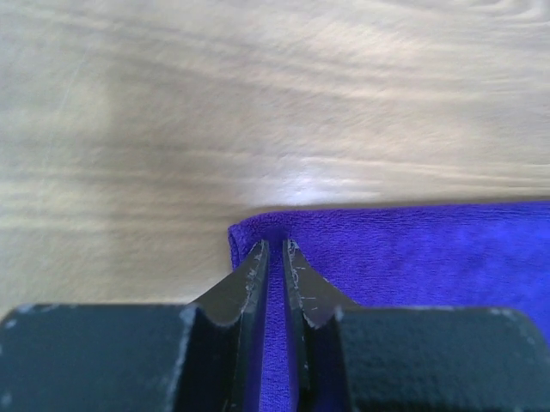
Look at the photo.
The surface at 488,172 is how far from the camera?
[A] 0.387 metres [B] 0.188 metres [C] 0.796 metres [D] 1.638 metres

B

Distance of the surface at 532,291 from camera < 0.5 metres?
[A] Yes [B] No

A

